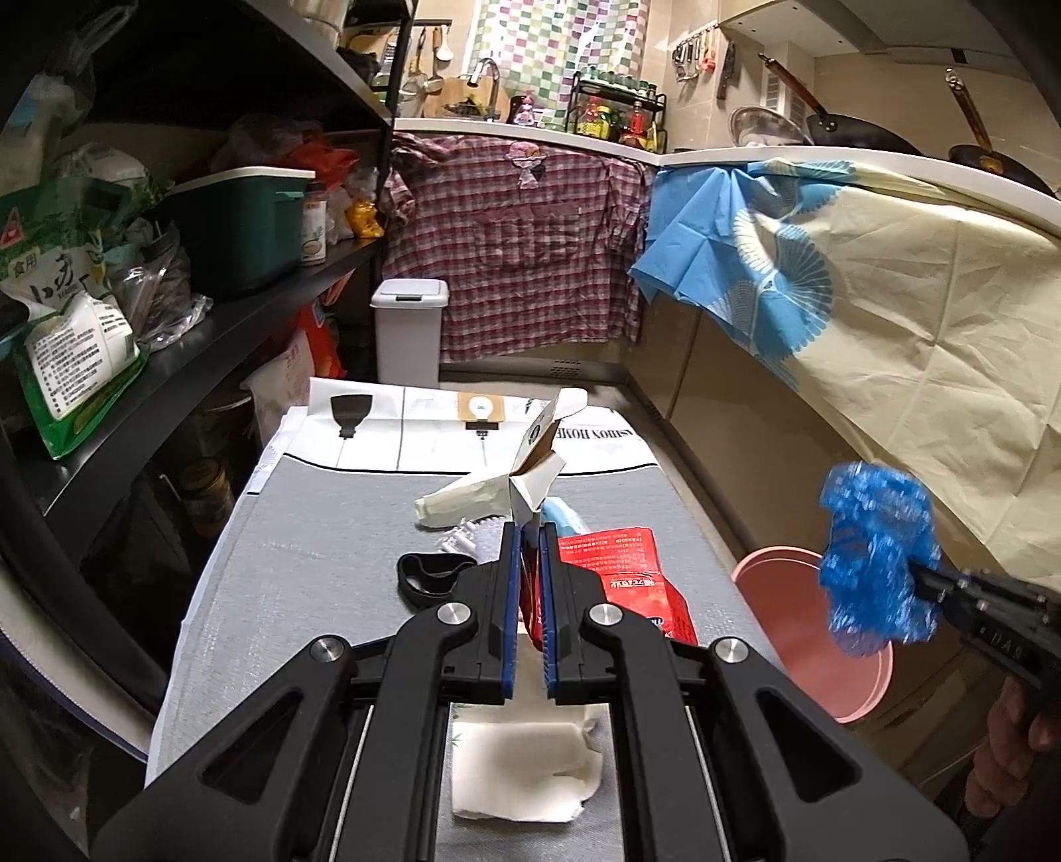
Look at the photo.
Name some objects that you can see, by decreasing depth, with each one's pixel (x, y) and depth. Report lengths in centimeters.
black spice rack: [656, 107], 125.5 cm
plaid shirt: [531, 248], 111.6 cm
white trash can: [408, 311], 94.7 cm
red snack package: [310, 318], 73.2 cm
black plastic object: [348, 411], 46.2 cm
pink trash bin: [779, 585], 44.0 cm
green plastic bin: [240, 229], 35.1 cm
black plastic object: [426, 580], 28.0 cm
white paper towel: [530, 758], 19.0 cm
red snack package: [626, 560], 15.7 cm

